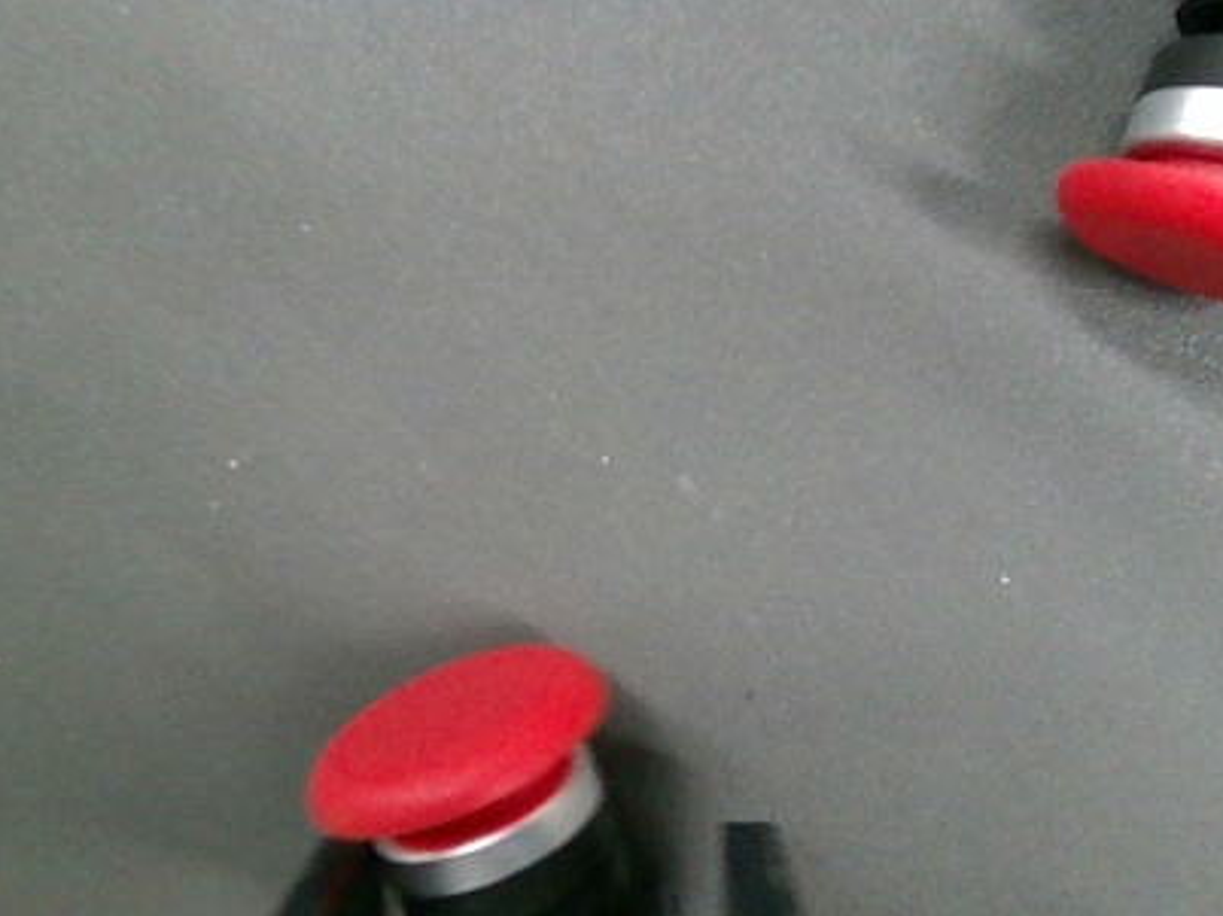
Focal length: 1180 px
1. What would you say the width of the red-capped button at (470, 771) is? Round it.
It's about 4 cm across.
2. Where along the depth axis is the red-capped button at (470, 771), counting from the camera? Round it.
I'd estimate 14 cm.
